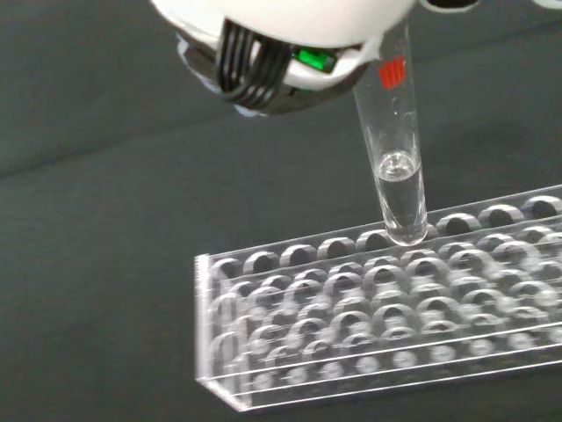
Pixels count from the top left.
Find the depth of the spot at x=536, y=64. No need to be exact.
I'd say 45cm.
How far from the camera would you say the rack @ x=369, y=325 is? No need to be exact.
I'd say 36cm.
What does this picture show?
A clear test tube with some colorless liquid in it is held over a transparent rack on a dark surface.
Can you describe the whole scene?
A white and black gripper with a small green light reaches in from the top, next to a clear tube that has a red mark near its upper part and clear liquid at the bottom. Below the tube is a transparent rack with rows of round holes. Everything is set against a plain dark grey surface.
